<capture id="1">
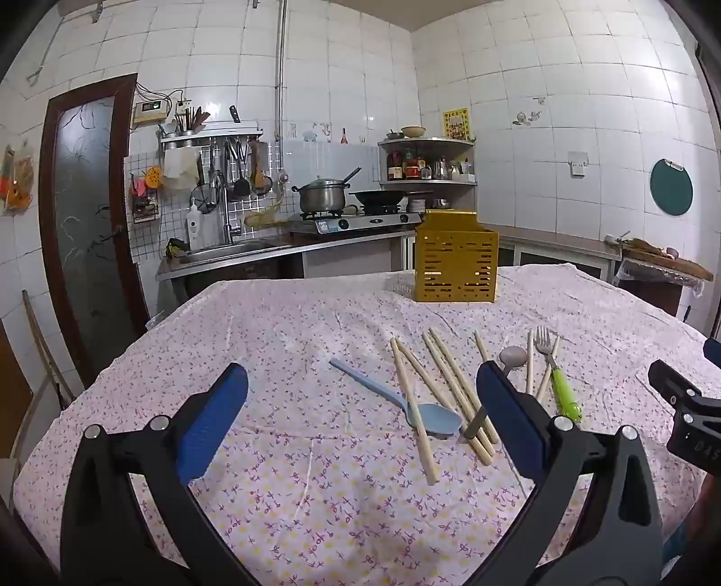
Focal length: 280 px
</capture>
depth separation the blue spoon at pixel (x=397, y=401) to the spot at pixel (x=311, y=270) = 0.987 m
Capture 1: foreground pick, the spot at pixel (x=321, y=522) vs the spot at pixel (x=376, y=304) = The spot at pixel (x=321, y=522)
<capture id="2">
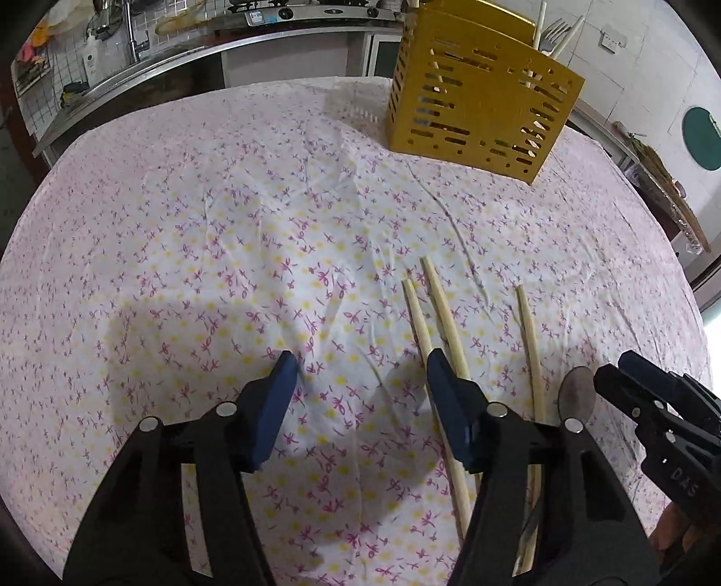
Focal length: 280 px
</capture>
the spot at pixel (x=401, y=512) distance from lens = 0.091 m
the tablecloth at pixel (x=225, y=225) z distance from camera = 0.155 m
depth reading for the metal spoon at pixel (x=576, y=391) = 0.119 m
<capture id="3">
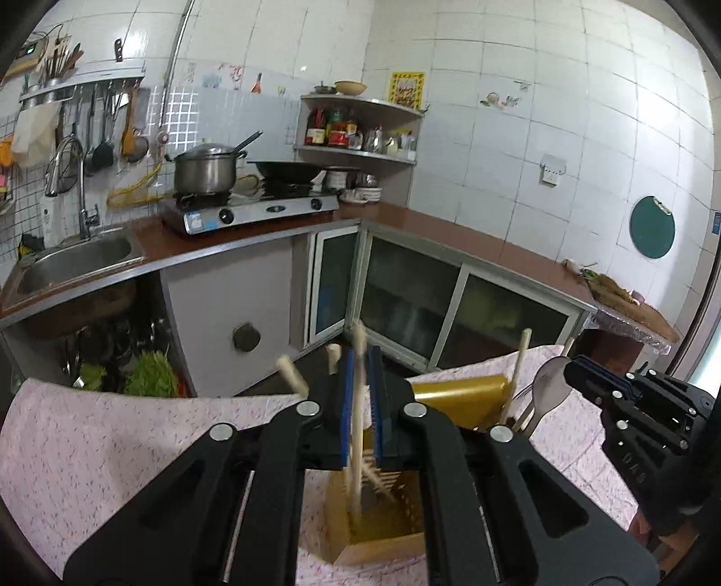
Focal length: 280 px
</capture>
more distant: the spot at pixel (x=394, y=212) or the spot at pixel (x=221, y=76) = The spot at pixel (x=394, y=212)
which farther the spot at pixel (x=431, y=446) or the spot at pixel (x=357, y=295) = The spot at pixel (x=357, y=295)
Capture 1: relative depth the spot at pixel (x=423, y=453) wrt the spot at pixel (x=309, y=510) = 0.042 m
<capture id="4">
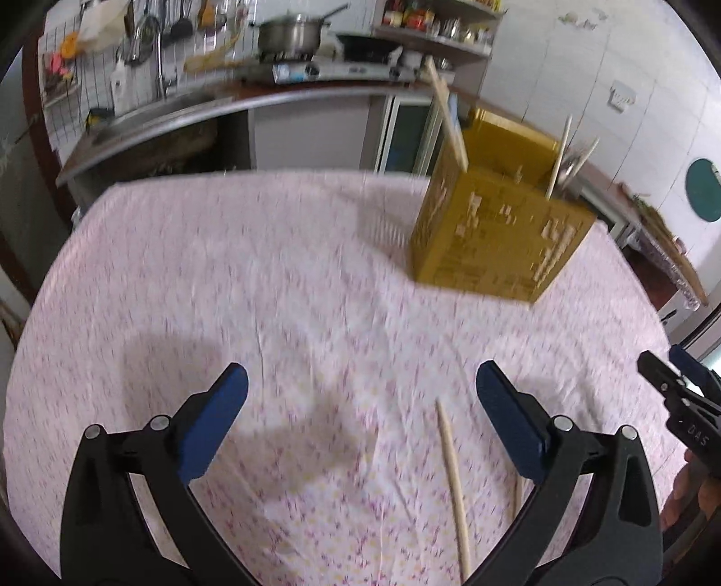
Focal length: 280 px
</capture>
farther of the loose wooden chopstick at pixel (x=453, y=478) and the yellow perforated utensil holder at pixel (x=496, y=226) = The yellow perforated utensil holder
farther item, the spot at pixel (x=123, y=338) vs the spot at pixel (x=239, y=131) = The spot at pixel (x=239, y=131)
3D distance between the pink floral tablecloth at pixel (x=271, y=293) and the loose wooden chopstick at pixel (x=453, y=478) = 0.211 m
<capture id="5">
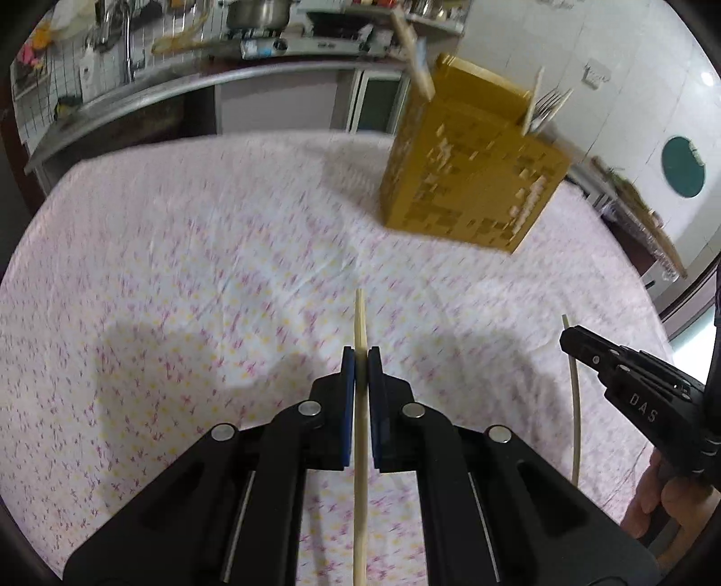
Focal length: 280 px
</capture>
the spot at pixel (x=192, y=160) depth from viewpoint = 0.267 m
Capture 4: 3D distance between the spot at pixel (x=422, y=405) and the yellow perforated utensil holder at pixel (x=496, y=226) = 0.155 m
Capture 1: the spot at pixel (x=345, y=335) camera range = 0.389 m
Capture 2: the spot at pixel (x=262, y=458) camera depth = 0.064 m
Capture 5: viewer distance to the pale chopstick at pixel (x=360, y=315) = 0.133 m
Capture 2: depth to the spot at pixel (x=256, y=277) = 0.140 m
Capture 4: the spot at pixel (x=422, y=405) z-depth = 0.195 m
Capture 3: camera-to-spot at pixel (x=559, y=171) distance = 1.118 m
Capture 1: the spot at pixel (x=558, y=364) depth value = 0.270 m
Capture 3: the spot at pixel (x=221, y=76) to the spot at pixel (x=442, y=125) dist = 1.264 m
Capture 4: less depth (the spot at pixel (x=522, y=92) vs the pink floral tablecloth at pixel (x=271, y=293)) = The pink floral tablecloth at pixel (x=271, y=293)
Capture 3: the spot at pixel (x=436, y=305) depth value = 1.219 m
